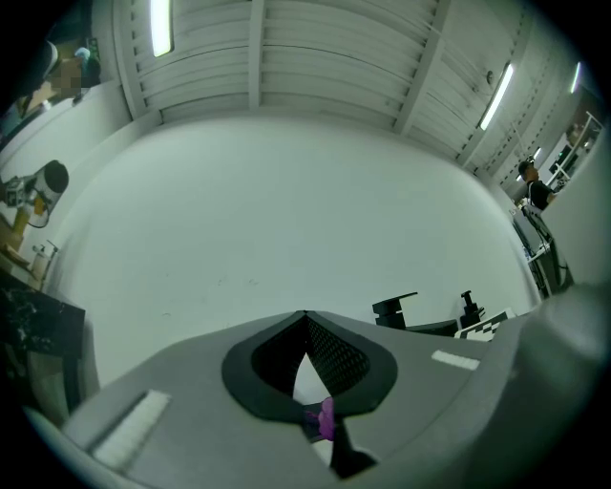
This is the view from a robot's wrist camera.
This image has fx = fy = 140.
distance from camera to point [425, 239]? Tell me briefly.
Point [425, 239] appears at a camera distance of 17.4 in.
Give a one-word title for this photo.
Gripper
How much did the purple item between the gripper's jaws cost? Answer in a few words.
Can't tell from the photo.
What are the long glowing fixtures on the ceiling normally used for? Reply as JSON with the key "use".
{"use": "lighting the room"}
Let me know the depth of the point at [397, 308]. Answer in a sentence.
The distance between the lens and the point at [397, 308] is 9.2 in.
